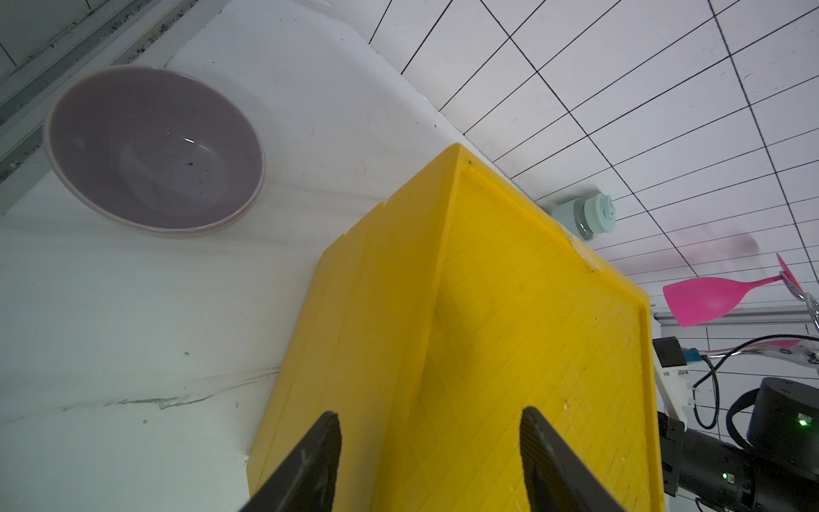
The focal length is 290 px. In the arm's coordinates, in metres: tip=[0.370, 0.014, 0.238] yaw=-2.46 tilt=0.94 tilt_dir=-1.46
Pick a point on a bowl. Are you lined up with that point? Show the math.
Bowl: at (155, 150)
Going straight down, the gripper lands at: (418, 417)
Offset right in the picture ≈ -0.118 m
Offset up in the picture ≈ 0.165 m
Picture right, in the arm's axes = (cos(yaw), sin(yaw)) = (cos(-2.46), sin(-2.46)) = (-0.777, -0.630)
Picture up, in the arm's axes = (-sin(yaw), cos(yaw)) = (0.630, -0.777)
Move = offset right × picture right + offset up × picture up = -0.118 × (-0.777, -0.630) + 0.165 × (0.630, -0.777) = (0.196, -0.054) m
Target = tip + move = (0.370, 0.014) + (0.196, -0.054) = (0.566, -0.040) m
Distance to move = √(0.196² + (-0.054)²) = 0.203 m
Lined up (within 0.02 m)? 0.203 ≥ 0.02, so no
